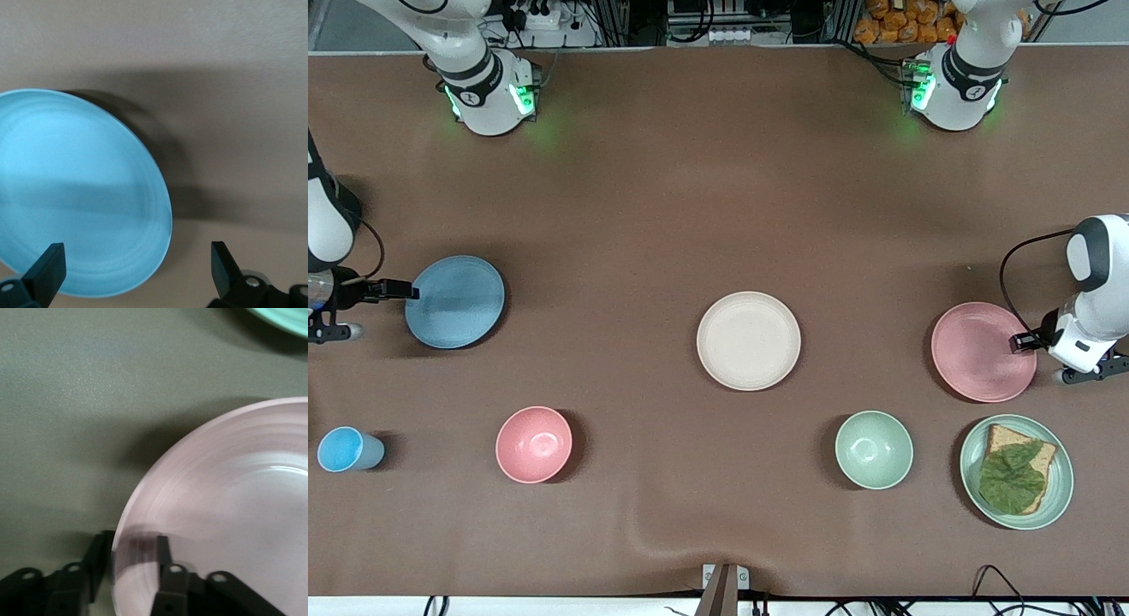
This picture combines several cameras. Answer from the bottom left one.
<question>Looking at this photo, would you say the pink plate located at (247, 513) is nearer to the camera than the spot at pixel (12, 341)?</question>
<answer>no</answer>
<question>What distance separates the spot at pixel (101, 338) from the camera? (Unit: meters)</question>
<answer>approximately 0.134 meters</answer>
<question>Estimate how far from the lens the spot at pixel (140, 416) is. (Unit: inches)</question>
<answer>approximately 5.6 inches</answer>
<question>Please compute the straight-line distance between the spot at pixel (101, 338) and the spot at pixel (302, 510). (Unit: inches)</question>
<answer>approximately 6.2 inches</answer>
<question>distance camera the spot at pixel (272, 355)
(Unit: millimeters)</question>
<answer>approximately 139 millimeters</answer>
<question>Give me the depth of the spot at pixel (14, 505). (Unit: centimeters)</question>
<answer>approximately 15.0 centimeters</answer>
